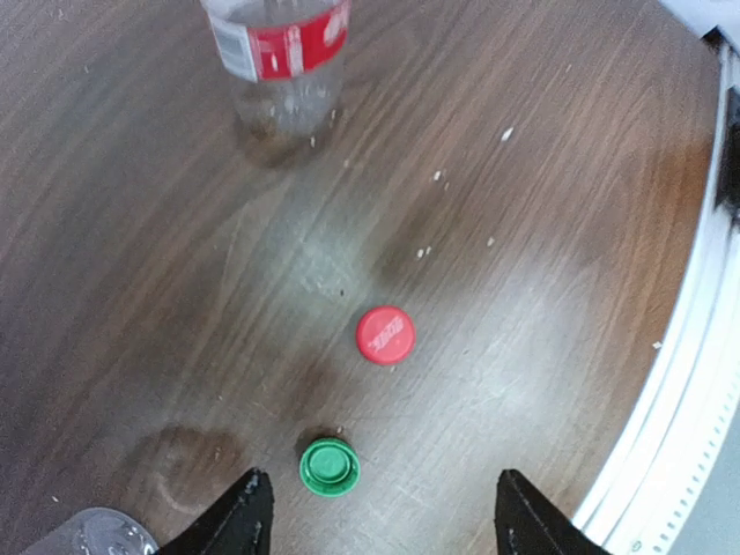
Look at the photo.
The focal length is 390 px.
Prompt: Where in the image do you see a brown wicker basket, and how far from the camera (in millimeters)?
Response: not in the image

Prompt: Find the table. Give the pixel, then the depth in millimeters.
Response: (555,231), 230 mm

